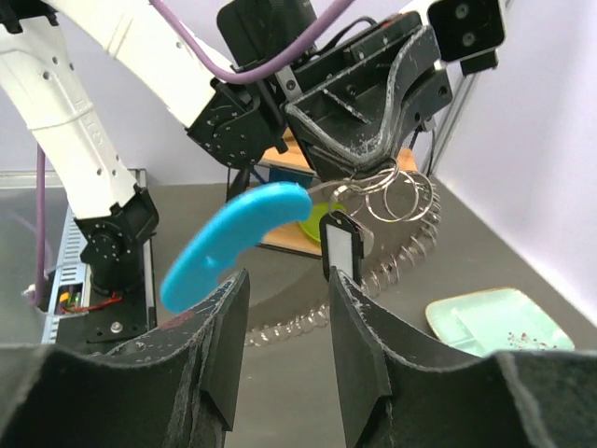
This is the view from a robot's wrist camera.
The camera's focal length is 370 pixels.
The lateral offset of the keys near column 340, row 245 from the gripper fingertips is 22 millimetres to the right.
